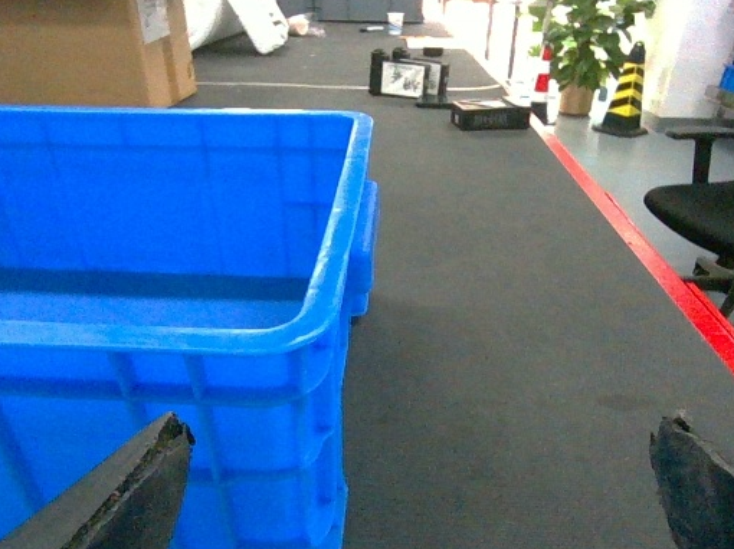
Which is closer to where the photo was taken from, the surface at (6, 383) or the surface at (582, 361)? the surface at (6, 383)
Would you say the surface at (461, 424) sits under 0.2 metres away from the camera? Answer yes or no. no
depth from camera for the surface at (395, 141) about 1.018 metres
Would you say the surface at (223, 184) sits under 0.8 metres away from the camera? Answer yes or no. yes
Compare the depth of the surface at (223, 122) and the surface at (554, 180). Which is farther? the surface at (554, 180)
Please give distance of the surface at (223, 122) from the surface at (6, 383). about 0.311 metres
